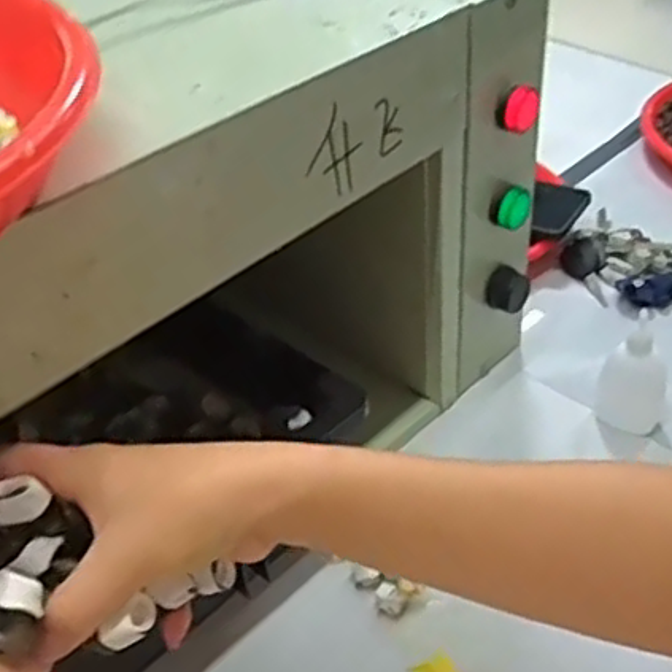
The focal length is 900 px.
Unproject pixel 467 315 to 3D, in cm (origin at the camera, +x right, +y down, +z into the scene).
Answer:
(9.3, -1.4, 62.4)

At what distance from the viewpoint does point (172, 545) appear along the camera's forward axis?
1.107 ft

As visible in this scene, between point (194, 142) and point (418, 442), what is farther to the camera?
point (418, 442)

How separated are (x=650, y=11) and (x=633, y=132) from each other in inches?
18.43

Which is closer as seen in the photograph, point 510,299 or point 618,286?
point 510,299

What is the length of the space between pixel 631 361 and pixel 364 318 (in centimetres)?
19.2

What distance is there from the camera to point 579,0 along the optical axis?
4.526 feet

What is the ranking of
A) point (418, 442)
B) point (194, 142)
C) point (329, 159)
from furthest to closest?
point (418, 442) > point (329, 159) > point (194, 142)

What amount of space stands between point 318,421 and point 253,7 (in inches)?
8.73

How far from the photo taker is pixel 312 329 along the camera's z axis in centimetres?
71.2

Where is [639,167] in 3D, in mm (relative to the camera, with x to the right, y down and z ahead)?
(306, -170, 893)

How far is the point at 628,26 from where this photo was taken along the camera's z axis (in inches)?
51.07

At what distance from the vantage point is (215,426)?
1.903 feet

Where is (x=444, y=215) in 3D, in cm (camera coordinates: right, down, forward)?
(6.5, -7.2, 54.1)

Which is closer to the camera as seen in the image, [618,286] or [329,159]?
[329,159]

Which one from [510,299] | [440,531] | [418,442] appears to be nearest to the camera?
[440,531]

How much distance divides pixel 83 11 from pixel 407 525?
306mm

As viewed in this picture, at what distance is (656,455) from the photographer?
23.52 inches

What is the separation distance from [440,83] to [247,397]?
0.763ft

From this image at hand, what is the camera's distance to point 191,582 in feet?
1.219

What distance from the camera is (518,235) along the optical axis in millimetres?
619

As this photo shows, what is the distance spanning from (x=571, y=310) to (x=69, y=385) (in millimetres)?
398

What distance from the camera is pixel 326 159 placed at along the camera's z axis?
444mm
